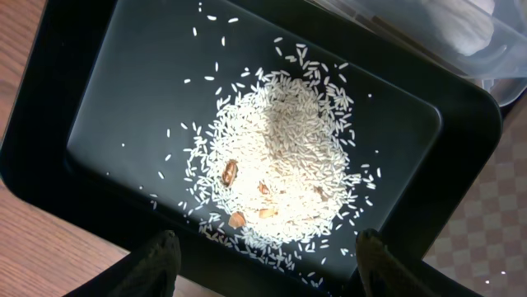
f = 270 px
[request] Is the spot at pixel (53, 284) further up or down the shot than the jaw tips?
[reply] Down
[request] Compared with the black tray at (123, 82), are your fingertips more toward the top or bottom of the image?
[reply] Bottom
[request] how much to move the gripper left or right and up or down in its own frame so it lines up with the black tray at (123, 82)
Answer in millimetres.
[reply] Left: 105 millimetres / up: 29 millimetres
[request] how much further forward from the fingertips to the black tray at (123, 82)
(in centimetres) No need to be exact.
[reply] 13 centimetres
